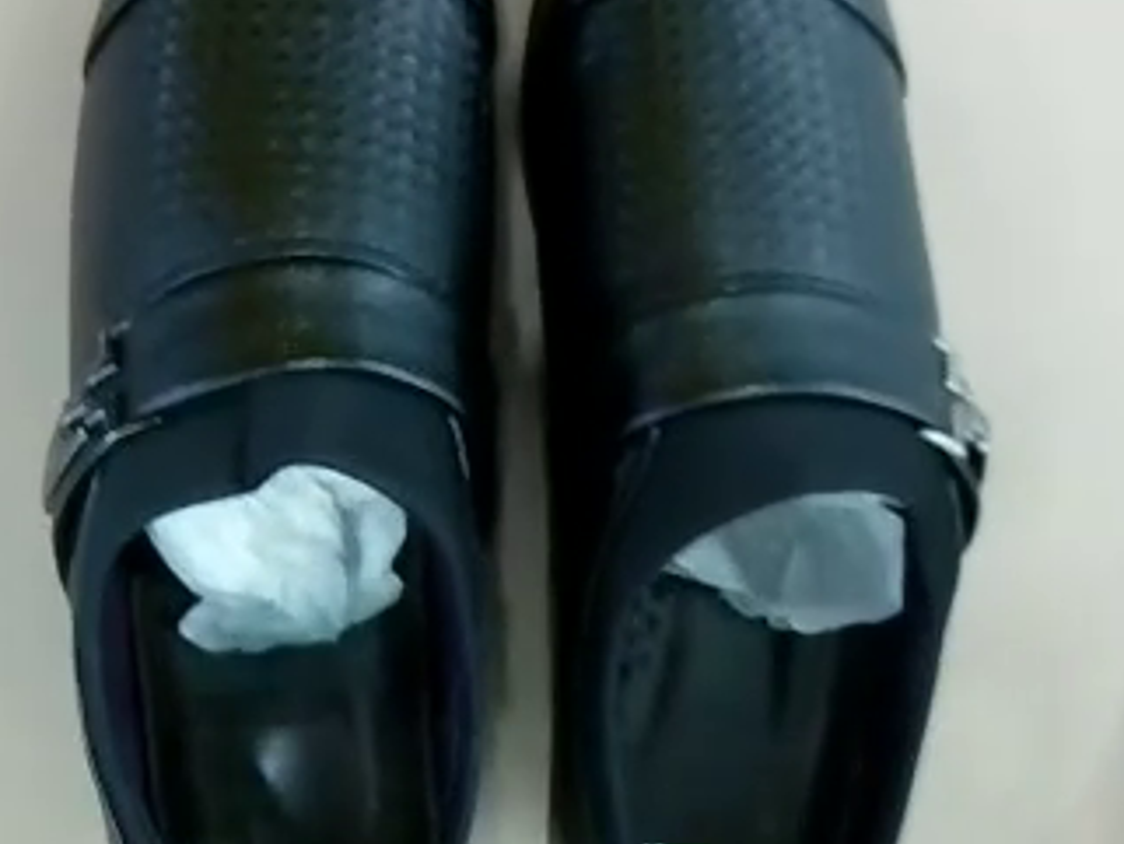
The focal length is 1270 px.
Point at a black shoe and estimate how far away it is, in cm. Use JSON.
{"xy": [740, 316], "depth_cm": 20.6}
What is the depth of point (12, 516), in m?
0.286
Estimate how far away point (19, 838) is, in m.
0.301
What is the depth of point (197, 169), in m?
0.217
